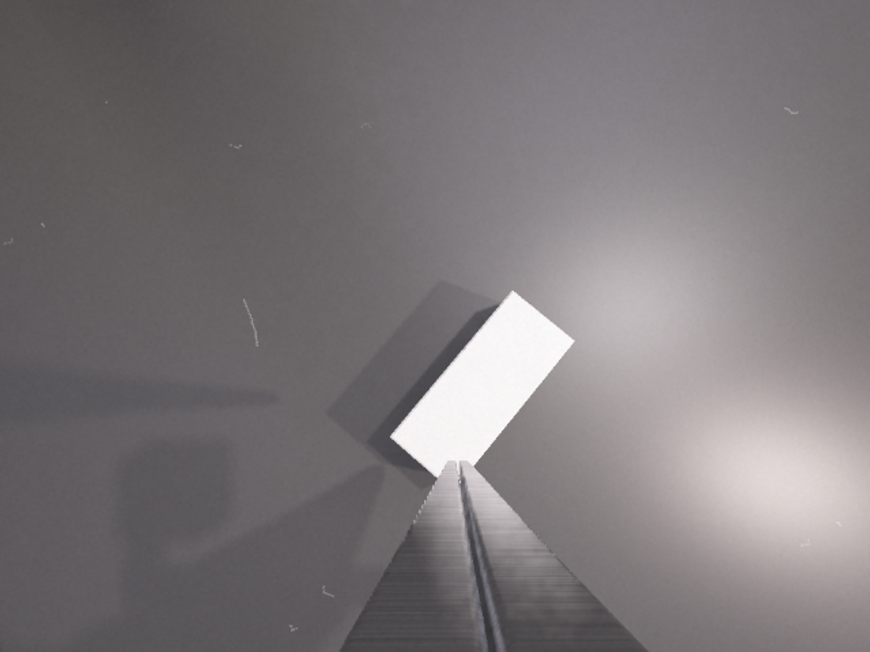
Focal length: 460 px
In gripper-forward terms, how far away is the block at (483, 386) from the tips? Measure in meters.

0.042 meters

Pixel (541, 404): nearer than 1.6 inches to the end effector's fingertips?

no

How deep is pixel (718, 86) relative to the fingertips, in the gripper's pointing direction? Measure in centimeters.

10.3 centimeters

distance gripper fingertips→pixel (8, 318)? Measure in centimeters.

22.1 centimeters

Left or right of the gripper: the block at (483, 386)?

right

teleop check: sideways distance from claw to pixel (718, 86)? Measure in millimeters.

right: 135 millimeters

